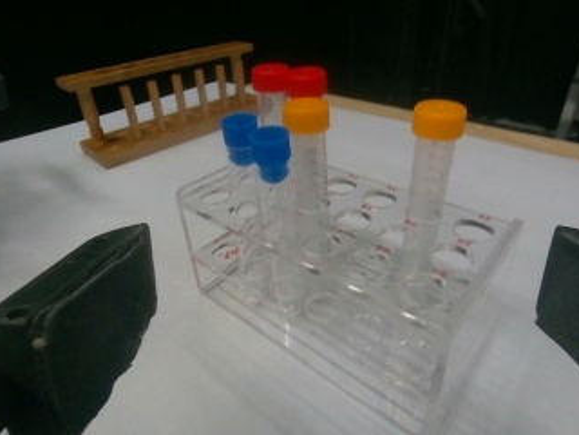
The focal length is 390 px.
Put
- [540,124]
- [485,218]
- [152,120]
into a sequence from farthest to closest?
[540,124] → [152,120] → [485,218]

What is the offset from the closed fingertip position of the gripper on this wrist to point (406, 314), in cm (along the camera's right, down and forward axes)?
(2.6, 2.6, 2.0)

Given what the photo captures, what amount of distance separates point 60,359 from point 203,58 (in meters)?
0.479

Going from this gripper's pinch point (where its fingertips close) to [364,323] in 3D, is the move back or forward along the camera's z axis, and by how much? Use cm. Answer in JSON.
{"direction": "forward", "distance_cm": 6.4}

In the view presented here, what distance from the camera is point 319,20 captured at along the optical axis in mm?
1410

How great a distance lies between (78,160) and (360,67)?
53.55 inches

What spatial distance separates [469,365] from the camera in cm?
19.3

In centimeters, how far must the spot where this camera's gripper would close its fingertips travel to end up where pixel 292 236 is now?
6.8

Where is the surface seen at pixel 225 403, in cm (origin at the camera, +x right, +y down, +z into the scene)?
(-3.0, 8.7, 18.6)

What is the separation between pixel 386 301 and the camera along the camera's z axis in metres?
0.138

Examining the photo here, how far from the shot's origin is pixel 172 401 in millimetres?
189

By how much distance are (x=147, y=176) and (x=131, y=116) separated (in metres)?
0.080

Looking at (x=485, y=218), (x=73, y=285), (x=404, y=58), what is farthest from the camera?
(x=404, y=58)

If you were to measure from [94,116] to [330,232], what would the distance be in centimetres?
36.1

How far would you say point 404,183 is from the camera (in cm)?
35.1

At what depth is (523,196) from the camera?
319 millimetres

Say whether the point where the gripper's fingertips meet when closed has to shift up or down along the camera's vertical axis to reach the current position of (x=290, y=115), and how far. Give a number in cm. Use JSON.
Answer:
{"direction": "up", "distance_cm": 5.0}

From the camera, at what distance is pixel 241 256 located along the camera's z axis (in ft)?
0.662

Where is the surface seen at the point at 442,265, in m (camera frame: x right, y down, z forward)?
(0.060, 0.019, 0.152)

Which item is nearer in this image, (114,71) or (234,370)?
(234,370)

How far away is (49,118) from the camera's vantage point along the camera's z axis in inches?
32.80

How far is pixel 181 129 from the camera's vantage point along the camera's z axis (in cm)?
46.4

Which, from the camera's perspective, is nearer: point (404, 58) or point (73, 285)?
point (73, 285)

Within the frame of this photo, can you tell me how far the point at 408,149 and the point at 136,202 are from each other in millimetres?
274

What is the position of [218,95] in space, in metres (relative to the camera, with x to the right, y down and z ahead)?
(-0.115, -0.198, 0.641)

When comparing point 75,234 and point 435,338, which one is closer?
point 435,338

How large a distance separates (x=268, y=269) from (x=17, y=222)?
258 millimetres
